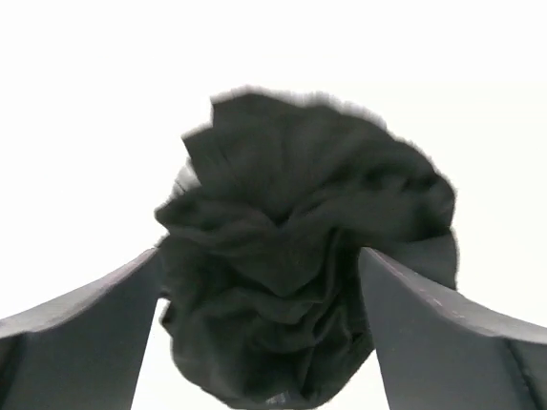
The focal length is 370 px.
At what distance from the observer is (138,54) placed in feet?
1.16

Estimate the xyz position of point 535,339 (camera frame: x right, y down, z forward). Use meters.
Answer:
(0.043, 0.022, 0.062)

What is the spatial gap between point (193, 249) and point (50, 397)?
122 millimetres

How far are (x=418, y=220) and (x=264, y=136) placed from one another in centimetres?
8.6

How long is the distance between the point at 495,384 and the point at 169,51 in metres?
0.36

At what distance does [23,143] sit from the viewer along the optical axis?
1.180 feet

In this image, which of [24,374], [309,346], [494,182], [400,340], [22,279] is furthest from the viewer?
[22,279]

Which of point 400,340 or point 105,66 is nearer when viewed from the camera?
point 400,340

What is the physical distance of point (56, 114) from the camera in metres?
0.36

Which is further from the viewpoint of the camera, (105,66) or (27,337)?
(105,66)

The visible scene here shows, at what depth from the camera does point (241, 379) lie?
18.7 centimetres

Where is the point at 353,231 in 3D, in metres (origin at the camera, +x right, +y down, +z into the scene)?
(0.039, 0.013, 0.181)

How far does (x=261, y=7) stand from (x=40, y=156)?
255 mm

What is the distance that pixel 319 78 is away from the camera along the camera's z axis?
12.65 inches

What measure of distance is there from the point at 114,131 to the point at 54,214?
0.10m

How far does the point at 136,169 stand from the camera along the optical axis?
0.34 meters

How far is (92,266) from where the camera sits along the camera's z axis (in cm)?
34.1

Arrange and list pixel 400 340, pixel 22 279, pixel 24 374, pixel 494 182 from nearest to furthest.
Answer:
pixel 24 374, pixel 400 340, pixel 494 182, pixel 22 279

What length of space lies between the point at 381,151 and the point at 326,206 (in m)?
0.04

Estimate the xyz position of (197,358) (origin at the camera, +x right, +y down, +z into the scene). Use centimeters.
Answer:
(-4.1, 8.3, 19.6)

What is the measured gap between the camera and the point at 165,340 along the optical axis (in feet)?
1.07

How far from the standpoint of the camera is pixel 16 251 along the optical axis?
1.151ft
